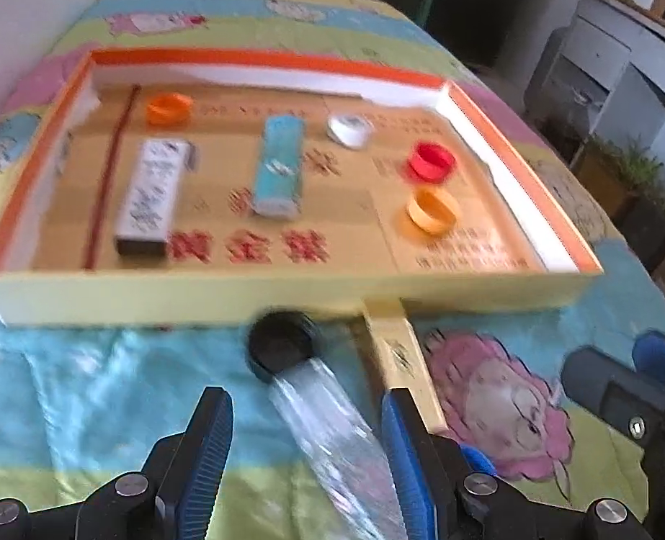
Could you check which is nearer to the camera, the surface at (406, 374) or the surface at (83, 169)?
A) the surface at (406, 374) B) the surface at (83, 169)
A
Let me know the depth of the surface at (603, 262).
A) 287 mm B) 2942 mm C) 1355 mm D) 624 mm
A
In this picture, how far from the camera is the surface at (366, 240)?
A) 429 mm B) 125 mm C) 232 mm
C
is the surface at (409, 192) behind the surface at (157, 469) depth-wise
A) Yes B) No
A
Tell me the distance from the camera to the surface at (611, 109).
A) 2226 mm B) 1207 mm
B
